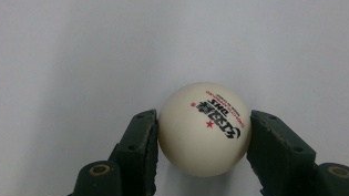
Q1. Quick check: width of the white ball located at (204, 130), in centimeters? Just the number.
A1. 3

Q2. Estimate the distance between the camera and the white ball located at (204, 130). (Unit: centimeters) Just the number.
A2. 8

